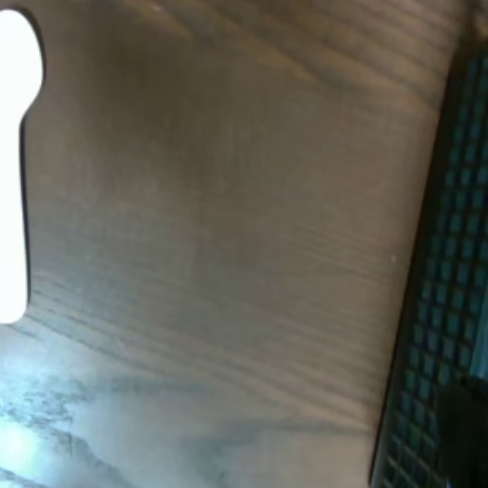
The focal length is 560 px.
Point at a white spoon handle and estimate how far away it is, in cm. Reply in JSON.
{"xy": [6, 234], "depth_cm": 29.7}
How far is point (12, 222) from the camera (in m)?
0.30
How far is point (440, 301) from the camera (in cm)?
27.9
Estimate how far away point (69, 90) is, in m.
0.30
